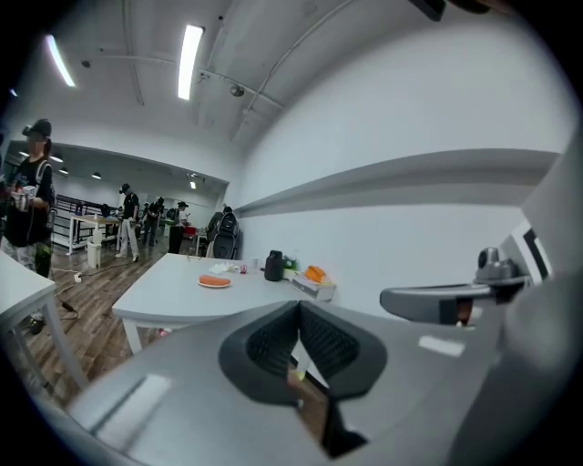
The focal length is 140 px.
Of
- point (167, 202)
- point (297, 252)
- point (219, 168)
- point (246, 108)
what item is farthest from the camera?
point (167, 202)

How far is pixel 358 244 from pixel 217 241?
1.89 m

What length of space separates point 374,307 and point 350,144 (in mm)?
869

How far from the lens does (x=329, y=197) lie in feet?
3.09

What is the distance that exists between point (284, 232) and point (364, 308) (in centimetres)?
91.7

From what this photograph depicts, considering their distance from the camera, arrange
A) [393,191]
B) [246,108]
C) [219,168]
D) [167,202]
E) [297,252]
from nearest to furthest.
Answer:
[393,191], [297,252], [246,108], [219,168], [167,202]

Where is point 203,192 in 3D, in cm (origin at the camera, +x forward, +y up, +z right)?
(429.1, 144.6, -321.2)

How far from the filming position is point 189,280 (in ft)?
2.01

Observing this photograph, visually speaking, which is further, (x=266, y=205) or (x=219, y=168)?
(x=219, y=168)

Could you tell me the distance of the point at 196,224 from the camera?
4195mm

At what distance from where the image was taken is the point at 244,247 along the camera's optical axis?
2166mm

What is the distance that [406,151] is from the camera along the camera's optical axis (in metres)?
0.42

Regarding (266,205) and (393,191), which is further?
(266,205)

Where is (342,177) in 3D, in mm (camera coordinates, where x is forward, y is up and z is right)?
(733, 322, 282)

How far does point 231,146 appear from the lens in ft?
8.90

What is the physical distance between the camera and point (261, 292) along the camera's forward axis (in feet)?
2.32

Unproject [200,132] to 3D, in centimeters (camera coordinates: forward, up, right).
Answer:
(226.4, 220.1, -202.6)

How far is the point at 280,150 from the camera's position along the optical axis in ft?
4.51

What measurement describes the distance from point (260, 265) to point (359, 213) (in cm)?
103.0

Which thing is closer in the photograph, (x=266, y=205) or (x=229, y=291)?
(x=229, y=291)

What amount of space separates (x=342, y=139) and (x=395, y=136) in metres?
0.33

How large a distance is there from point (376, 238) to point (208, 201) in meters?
5.24

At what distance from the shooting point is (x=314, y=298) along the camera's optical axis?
27.09 inches
